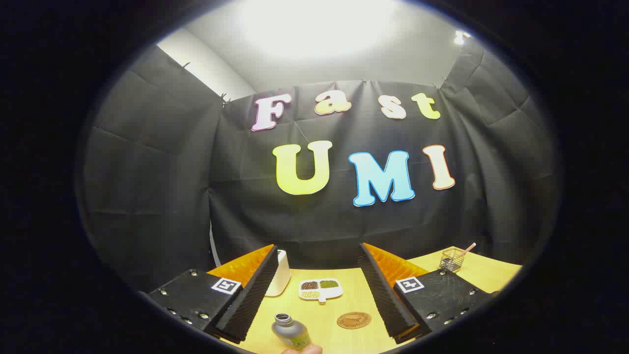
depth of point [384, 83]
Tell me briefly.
The z-distance from the camera to point [384, 83] is 33.4 inches.

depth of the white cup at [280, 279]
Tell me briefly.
The z-distance from the camera to the white cup at [280, 279] is 16.7 inches.

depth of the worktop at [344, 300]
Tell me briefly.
The z-distance from the camera to the worktop at [344, 300] is 14.4 inches.

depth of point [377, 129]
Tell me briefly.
The z-distance from the camera to point [377, 129] is 30.5 inches.

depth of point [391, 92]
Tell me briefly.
The z-distance from the camera to point [391, 92] is 32.5 inches.

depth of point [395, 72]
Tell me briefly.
The z-distance from the camera to point [395, 72] is 59.1 inches.

